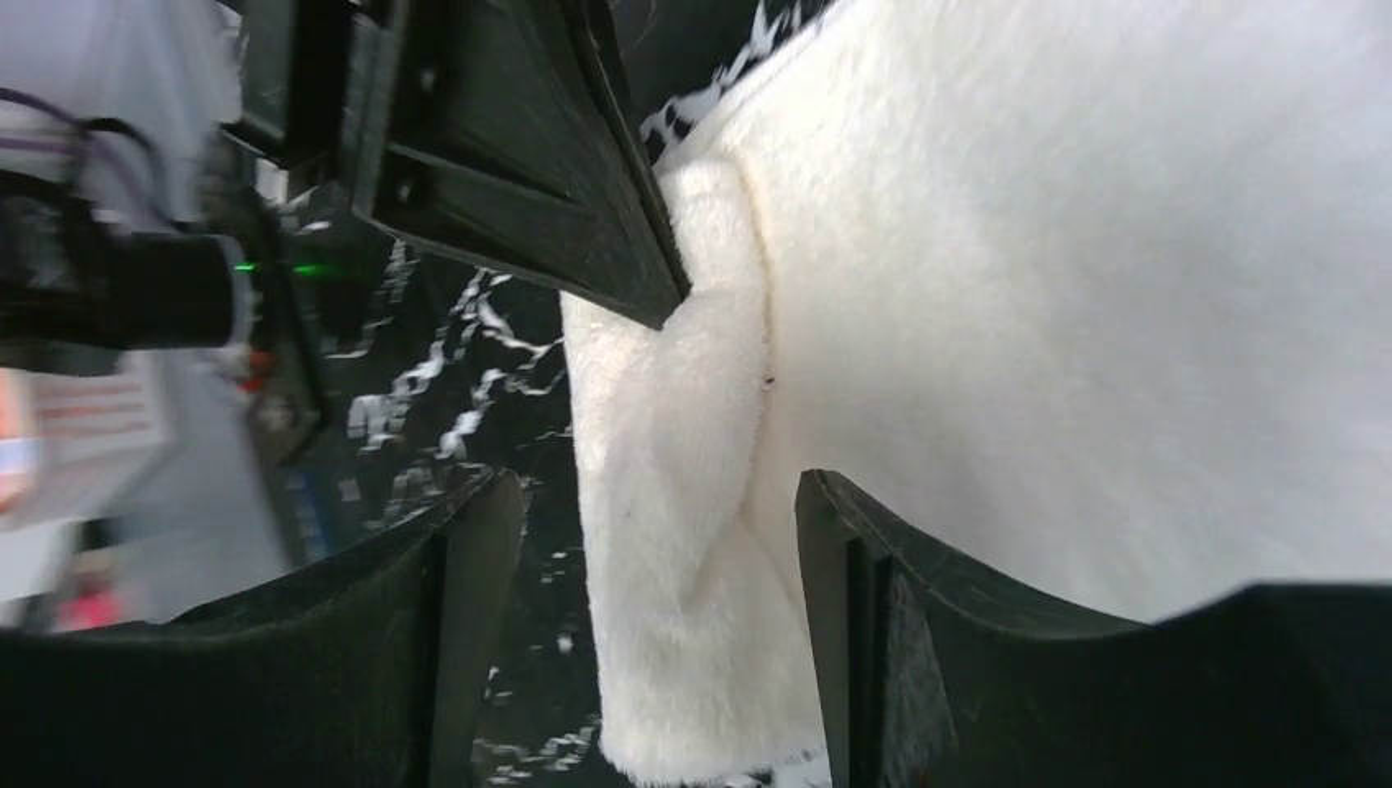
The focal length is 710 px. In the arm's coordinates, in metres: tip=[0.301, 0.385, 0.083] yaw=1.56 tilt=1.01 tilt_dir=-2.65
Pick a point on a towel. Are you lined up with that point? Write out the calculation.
Towel: at (1031, 206)
Going straight down, the gripper lands at: (788, 456)
Error right in the picture ~ 0.061 m
Error up in the picture ~ 0.060 m
Picture right, in the arm's axes = (cos(yaw), sin(yaw)) = (cos(1.56), sin(1.56)) = (0.011, 1.000)
Picture up, in the arm's axes = (-sin(yaw), cos(yaw)) = (-1.000, 0.011)
Move = error right * picture right + error up * picture up = 0.061 * (0.011, 1.000) + 0.060 * (-1.000, 0.011) = (-0.059, 0.062) m
New position = tip + move = (0.301, 0.385) + (-0.059, 0.062) = (0.242, 0.447) m
Length of the move = sqrt((-0.059)**2 + 0.062**2) = 0.086 m
Lined up (within 0.02 m)? 0.086 >= 0.02, so no
